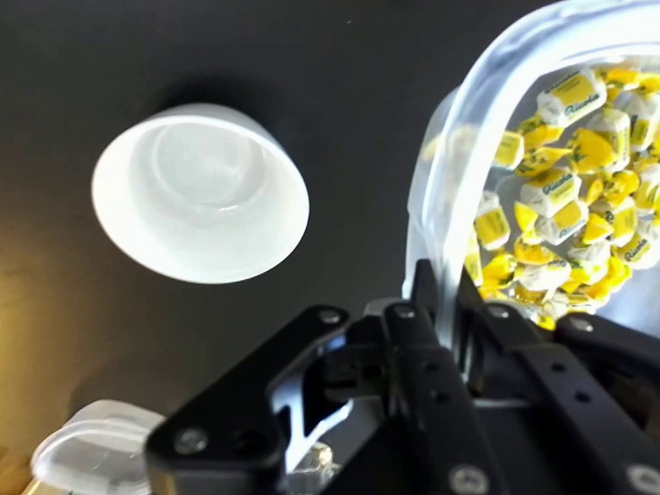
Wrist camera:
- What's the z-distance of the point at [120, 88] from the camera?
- About 0.420 meters from the camera.
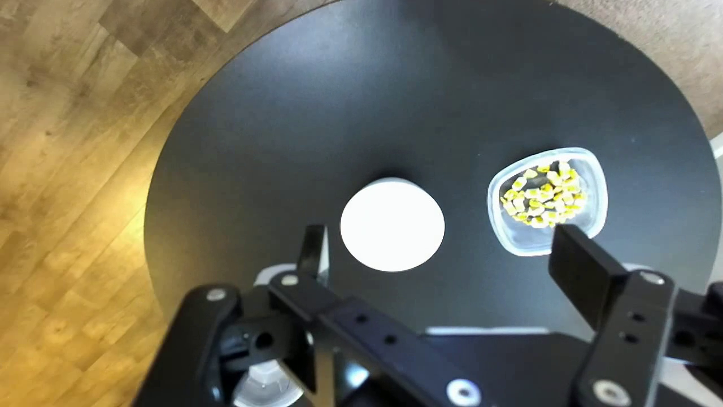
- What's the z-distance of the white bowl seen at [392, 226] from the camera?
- About 0.688 meters from the camera.
